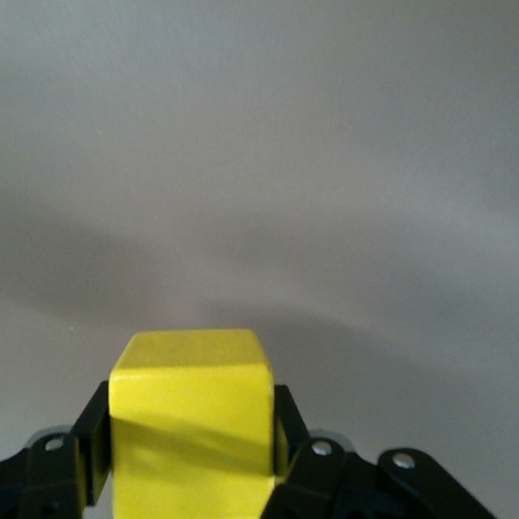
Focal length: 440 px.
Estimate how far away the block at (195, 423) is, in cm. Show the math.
Physical size ≈ 4.9 cm
Opposite edges: (111, 425), (273, 423)
Size in the image = √((273 - 111)² + (425 - 423)²) = 162 px
Distance = focal length · physical size / size in the image = 440 · 4.9 / 162 = 13.3 cm
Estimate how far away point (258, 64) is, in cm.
24.1
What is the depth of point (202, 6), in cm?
23.4
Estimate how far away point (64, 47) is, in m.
0.243
